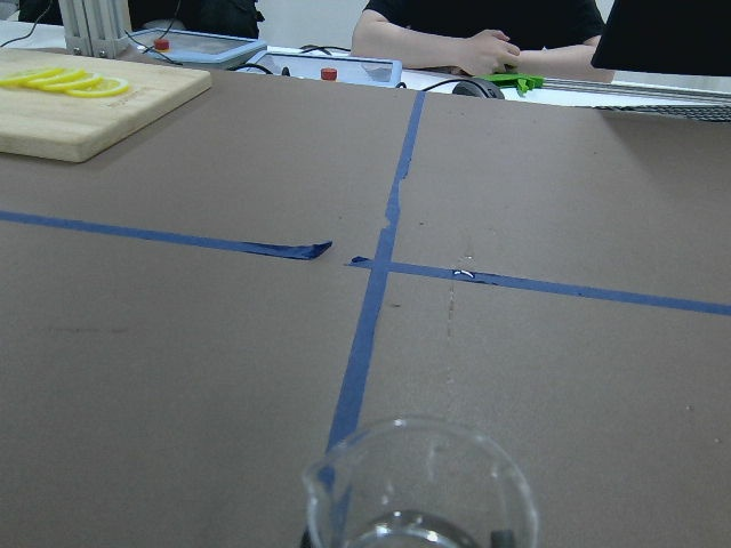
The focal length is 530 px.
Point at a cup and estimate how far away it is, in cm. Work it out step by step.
Location: (409, 482)
Opposite edges: (304, 482), (525, 482)
Size in pixels = 525 - 304 = 221 px
True size: about 7.9 cm
Distance from the camera = focal length * true size / size in pixels = 530 * 7.9 / 221 = 18.9 cm
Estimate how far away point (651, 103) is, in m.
1.069
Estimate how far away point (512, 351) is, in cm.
25.3
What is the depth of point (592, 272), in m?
0.319
